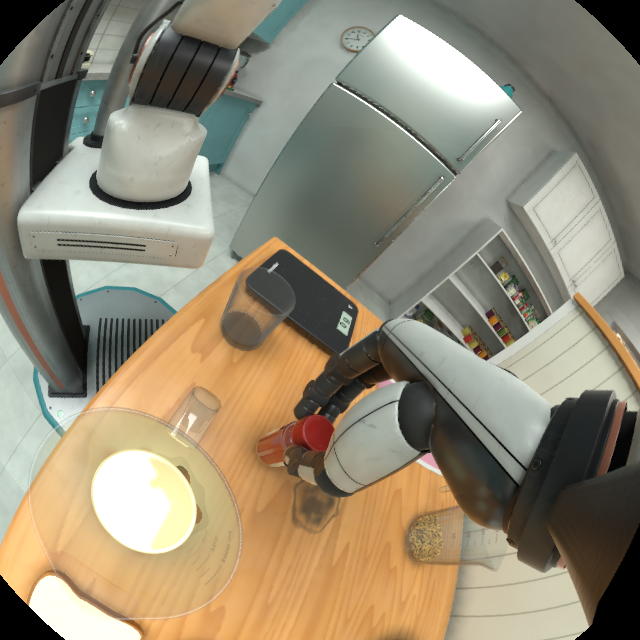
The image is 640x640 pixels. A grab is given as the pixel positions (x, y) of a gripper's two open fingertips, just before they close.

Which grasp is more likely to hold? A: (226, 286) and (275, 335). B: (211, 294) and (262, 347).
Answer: A

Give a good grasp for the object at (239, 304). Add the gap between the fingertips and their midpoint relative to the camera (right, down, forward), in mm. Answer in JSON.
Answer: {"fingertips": [[229, 285], [286, 323]], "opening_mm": 90, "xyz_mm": [-81, -20, 315]}

